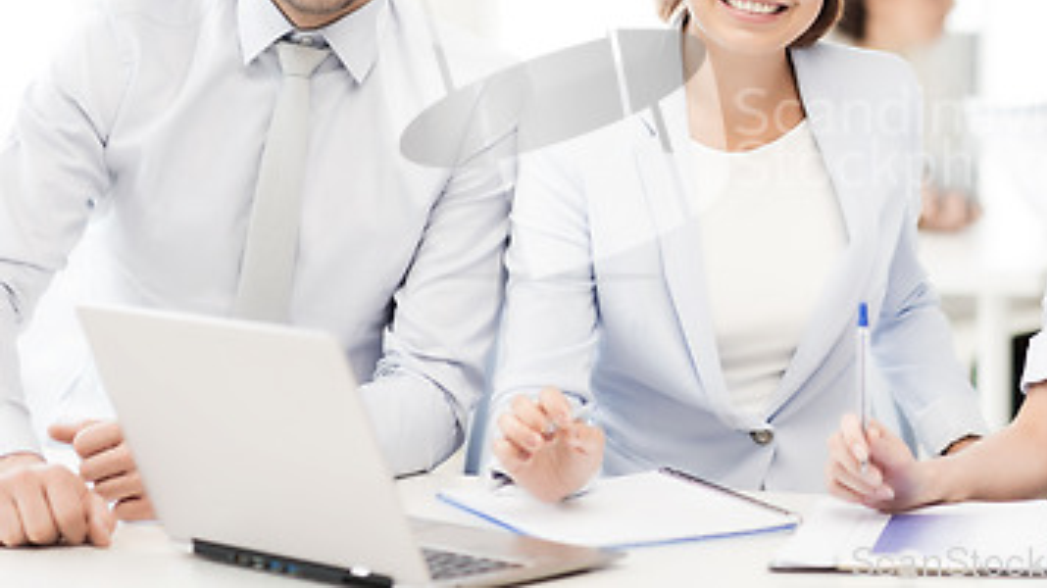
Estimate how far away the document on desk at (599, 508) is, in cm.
229.0
